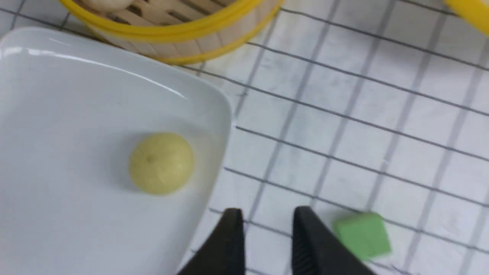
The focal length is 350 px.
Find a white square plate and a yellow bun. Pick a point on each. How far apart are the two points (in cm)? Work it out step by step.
White square plate: at (90, 96), depth ≈ 32.9 cm
Yellow bun: at (162, 156), depth ≈ 27.8 cm
Difference in the image plane ≈ 9.7 cm
Depth difference = 32.9 − 27.8 = 5.1 cm
Distance = √(difference in the image plane² + depth difference²) = √(9.7² + 5.1²) = 11.0 cm
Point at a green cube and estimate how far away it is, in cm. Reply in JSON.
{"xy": [360, 232], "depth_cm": 27.5}
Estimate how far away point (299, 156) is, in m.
0.321
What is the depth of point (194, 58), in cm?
32.4
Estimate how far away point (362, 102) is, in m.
0.322
